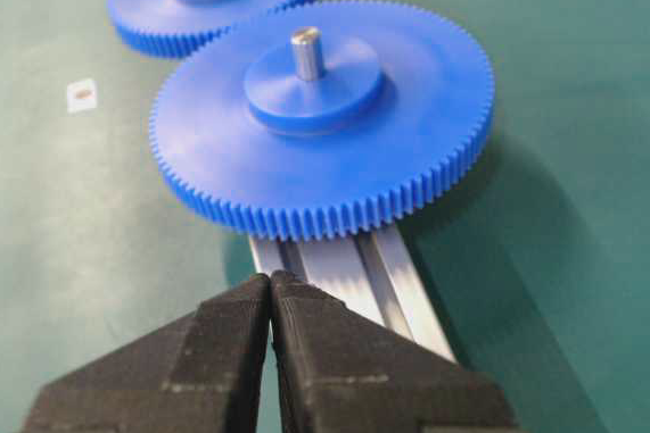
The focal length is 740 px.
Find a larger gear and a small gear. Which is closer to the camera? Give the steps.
Larger gear: at (271, 153), depth ≈ 30.3 cm
Small gear: at (161, 23), depth ≈ 38.9 cm
Depths: 30.3 < 38.9
Closer: larger gear
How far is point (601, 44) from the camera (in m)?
0.394
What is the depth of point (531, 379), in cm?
27.2
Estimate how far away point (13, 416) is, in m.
0.305
